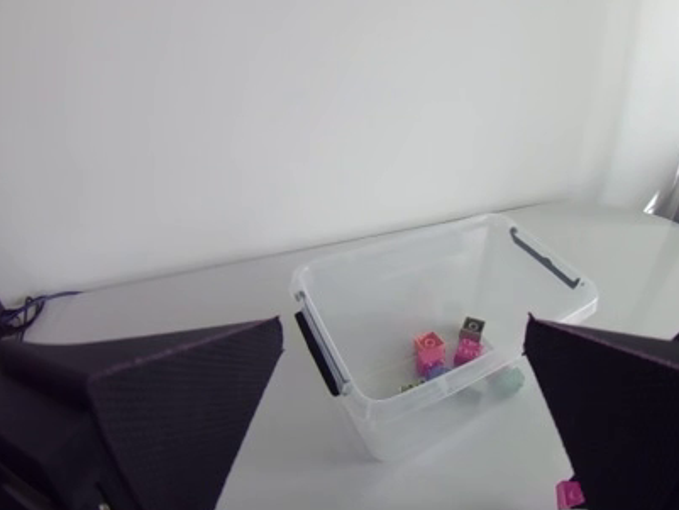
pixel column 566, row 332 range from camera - 77 mm.
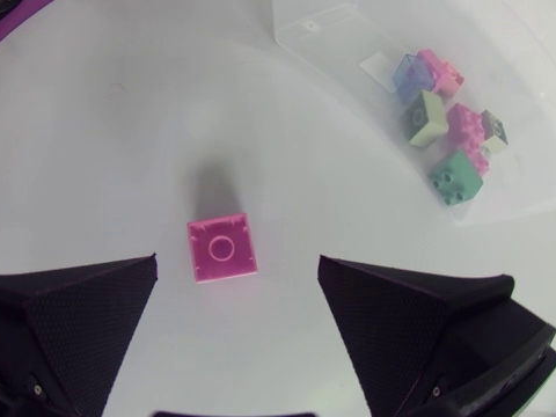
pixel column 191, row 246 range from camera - 128 mm.
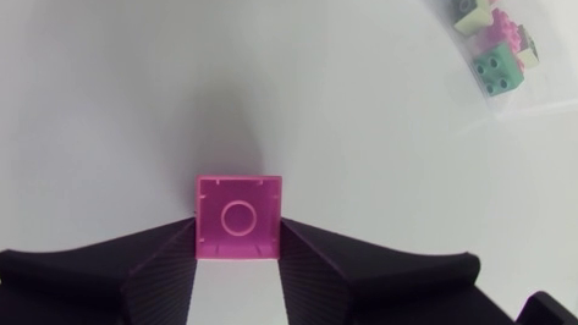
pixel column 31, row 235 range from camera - 92 mm.
